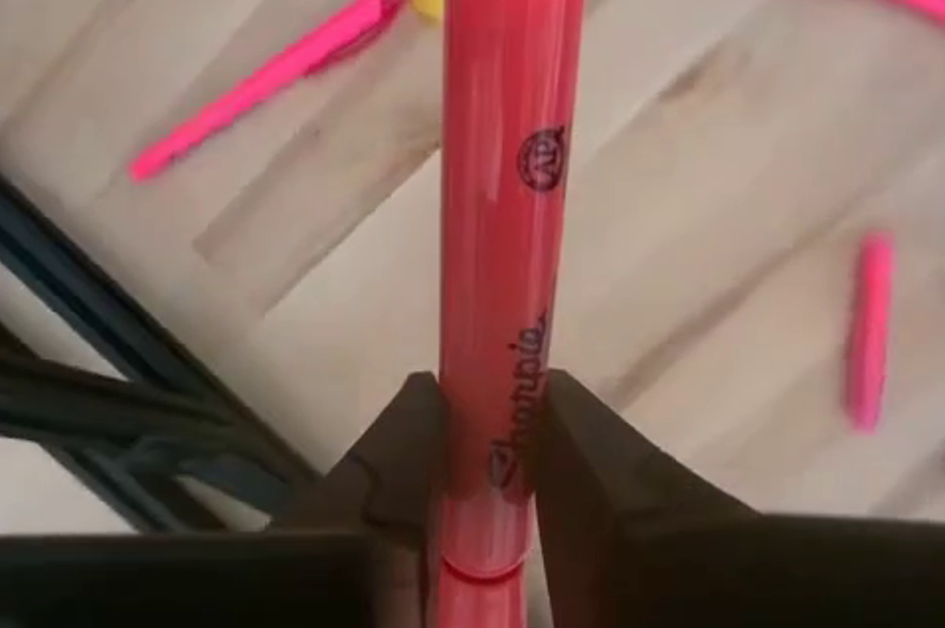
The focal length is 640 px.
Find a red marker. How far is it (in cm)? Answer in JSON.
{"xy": [497, 249], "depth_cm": 8.7}
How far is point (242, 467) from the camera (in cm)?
27.0
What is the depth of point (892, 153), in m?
0.27
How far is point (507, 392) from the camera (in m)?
0.09
